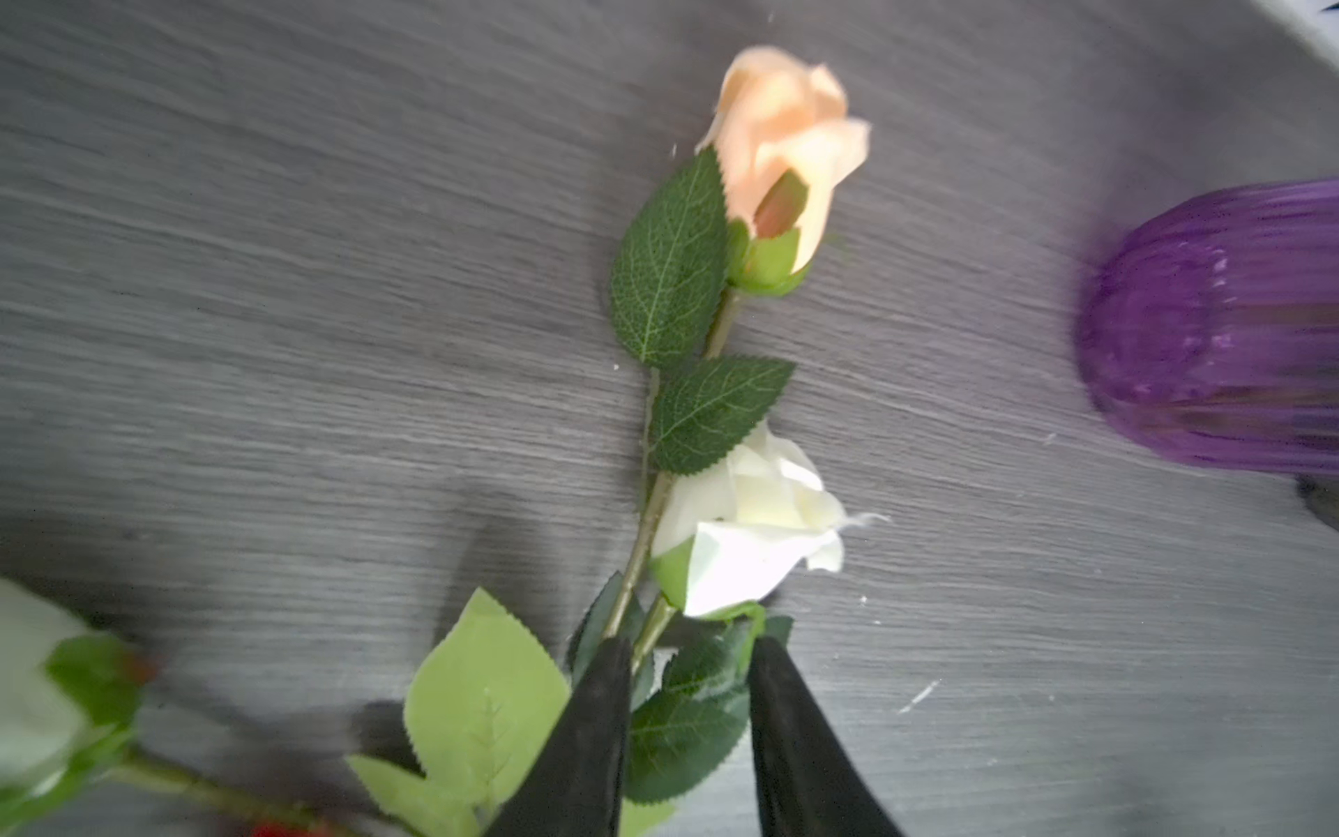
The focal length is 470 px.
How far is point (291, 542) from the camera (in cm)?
13.2
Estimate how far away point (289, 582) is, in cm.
13.3
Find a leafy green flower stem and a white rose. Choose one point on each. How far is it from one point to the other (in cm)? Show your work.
Leafy green flower stem: pixel (146, 771), depth ≈ 11.5 cm
White rose: pixel (750, 515), depth ≈ 12.3 cm
Gap in the image plane ≈ 16.1 cm
Depth gap = 12.3 - 11.5 = 0.8 cm
Straight-line distance = sqrt(gap in the image plane^2 + depth gap^2) = sqrt(16.1^2 + 0.8^2) = 16.1 cm
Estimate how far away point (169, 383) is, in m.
0.121
